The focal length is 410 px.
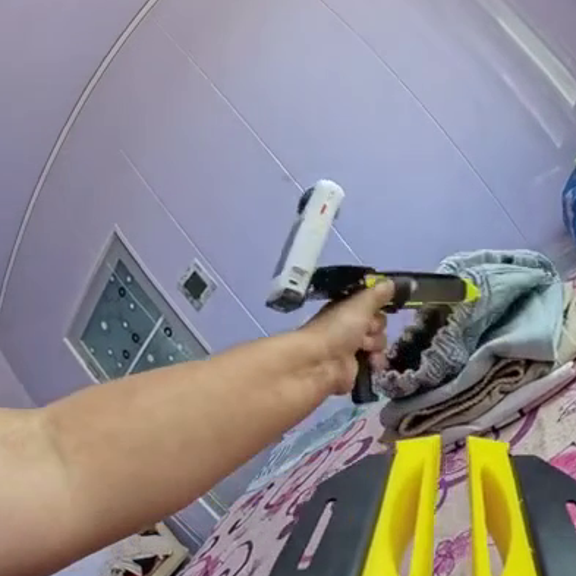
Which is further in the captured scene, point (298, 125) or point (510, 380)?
point (298, 125)

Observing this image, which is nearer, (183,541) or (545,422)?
(545,422)

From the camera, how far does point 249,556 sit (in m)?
0.69

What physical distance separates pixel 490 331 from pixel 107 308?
7.072 ft

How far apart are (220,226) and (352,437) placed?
1.19m

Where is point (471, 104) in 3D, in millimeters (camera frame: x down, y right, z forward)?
(-666, 552, 1327)

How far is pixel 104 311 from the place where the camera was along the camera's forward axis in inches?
88.84

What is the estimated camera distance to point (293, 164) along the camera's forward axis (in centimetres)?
163.7

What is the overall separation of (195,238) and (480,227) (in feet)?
3.81

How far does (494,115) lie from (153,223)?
4.799ft

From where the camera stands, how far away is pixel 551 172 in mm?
1222

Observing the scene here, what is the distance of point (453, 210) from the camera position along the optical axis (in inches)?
54.58

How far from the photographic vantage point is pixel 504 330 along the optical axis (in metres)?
0.43

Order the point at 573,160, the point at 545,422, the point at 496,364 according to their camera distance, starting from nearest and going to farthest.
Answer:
1. the point at 545,422
2. the point at 496,364
3. the point at 573,160

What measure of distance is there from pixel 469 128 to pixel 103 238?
5.685ft

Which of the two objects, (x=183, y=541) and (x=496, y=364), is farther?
(x=183, y=541)

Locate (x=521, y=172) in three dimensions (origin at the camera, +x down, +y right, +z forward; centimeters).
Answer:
(-43.9, 72.6, 127.0)

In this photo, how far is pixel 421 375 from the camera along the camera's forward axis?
446 mm

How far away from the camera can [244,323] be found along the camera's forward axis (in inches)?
72.31

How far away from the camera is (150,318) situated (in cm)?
210.7

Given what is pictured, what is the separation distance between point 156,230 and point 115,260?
320 millimetres

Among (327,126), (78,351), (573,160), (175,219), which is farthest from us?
(78,351)

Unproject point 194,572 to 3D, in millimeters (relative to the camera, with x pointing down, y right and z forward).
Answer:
(671, -291, 904)
